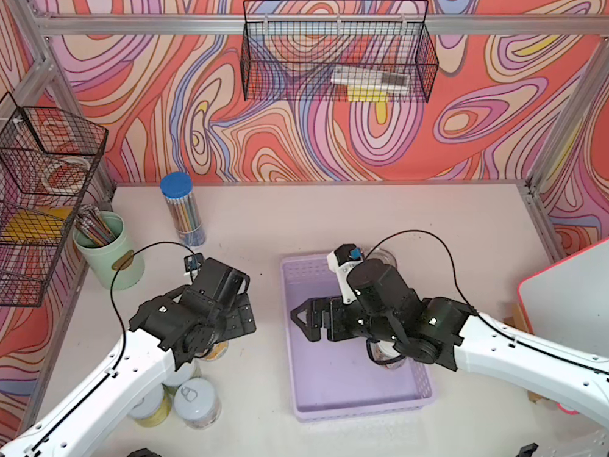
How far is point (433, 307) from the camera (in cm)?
58.7
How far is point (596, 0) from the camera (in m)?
0.894
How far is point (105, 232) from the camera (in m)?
0.949
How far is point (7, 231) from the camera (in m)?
0.744
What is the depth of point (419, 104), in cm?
109.1
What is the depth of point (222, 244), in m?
1.094
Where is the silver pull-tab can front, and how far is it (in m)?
(196, 402), 0.810 m
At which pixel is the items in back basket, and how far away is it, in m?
(364, 83), 0.922 m
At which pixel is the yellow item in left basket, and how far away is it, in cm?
(39, 225), 72.7 cm
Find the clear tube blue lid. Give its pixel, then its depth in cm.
(177, 189), 92.9 cm
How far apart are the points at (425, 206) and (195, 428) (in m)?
0.790
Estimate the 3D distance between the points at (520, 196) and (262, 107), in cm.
73.3
